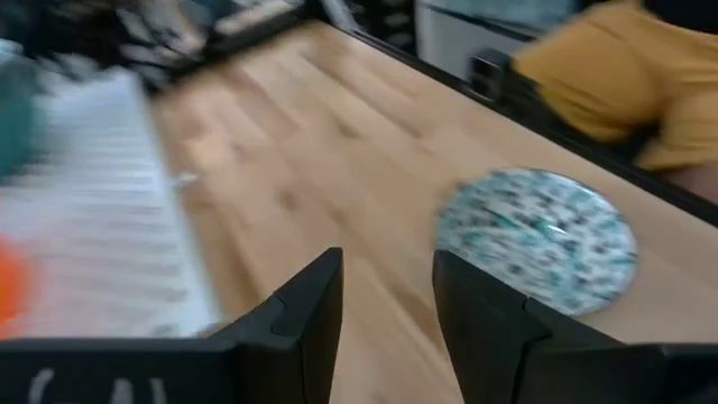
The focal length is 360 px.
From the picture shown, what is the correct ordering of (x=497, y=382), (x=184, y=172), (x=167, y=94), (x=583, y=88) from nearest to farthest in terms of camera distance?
(x=497, y=382)
(x=184, y=172)
(x=167, y=94)
(x=583, y=88)

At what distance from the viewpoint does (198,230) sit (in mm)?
378

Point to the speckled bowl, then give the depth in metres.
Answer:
(537, 238), 0.276 metres

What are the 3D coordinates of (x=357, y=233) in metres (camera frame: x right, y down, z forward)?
(-0.004, 0.026, 0.337)

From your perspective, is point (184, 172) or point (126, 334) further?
point (184, 172)

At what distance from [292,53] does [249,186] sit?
327mm

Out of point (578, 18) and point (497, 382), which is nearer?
point (497, 382)

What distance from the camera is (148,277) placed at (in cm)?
16.8

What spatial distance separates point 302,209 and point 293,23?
0.49 meters

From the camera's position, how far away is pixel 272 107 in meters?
0.52

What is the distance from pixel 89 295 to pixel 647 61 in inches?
32.35

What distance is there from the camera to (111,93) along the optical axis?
307 mm

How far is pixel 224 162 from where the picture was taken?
0.45 meters

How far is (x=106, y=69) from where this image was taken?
22.38 inches

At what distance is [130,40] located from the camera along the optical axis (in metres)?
0.62

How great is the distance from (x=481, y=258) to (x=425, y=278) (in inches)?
1.84

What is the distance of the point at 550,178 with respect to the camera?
266 mm

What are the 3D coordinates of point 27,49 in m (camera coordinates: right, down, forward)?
(-0.366, -0.170, 0.395)
